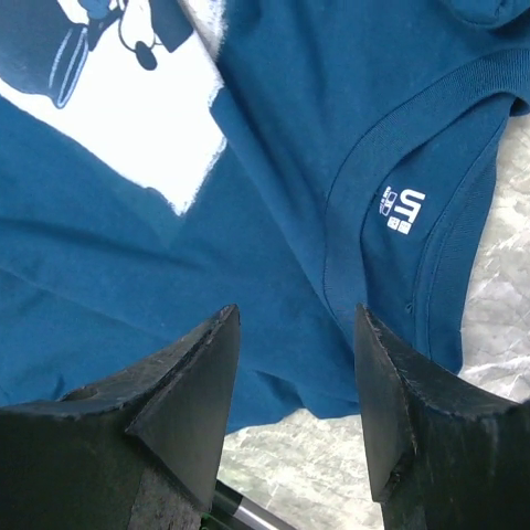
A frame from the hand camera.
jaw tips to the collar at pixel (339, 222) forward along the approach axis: 82mm
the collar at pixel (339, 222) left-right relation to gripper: right
